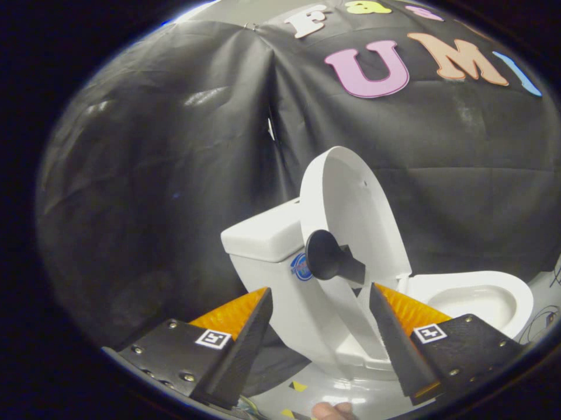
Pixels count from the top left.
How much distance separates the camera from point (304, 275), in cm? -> It's roughly 21.7 centimetres from the lens.
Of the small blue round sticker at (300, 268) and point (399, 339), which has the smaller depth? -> Point (399, 339).
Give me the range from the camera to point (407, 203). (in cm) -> It's 58.1 centimetres away.
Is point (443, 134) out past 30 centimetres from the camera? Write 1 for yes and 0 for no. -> 1
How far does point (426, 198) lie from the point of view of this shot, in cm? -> Around 52.4 centimetres.
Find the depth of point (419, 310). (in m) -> 0.077 metres from the camera.
